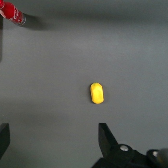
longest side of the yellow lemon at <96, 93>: 8.3 centimetres.
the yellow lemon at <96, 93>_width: 4.8 centimetres.
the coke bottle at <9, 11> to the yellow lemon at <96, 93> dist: 40.5 centimetres.
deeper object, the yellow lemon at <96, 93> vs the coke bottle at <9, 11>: The yellow lemon.
